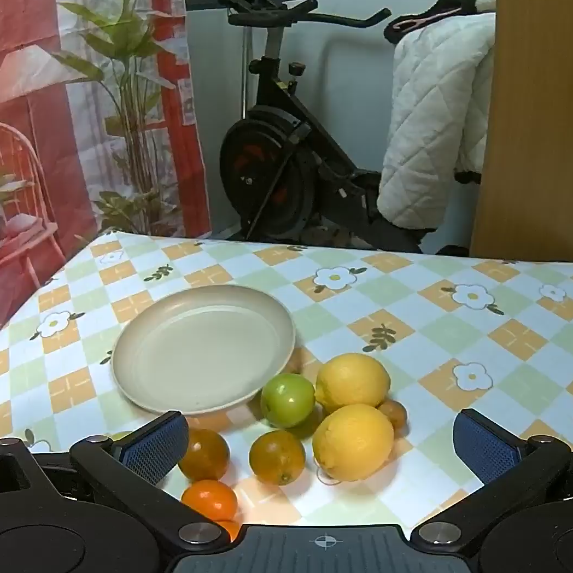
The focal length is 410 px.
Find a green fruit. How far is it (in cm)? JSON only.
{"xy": [289, 395], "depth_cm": 33.2}
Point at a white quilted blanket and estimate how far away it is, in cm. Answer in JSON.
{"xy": [444, 62], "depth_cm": 67.8}
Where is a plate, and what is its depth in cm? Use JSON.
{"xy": [201, 351], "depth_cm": 42.4}
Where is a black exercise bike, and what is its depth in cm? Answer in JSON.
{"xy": [286, 173], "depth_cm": 131.2}
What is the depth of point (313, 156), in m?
1.26
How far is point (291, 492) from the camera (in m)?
0.30
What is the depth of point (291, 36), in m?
1.29
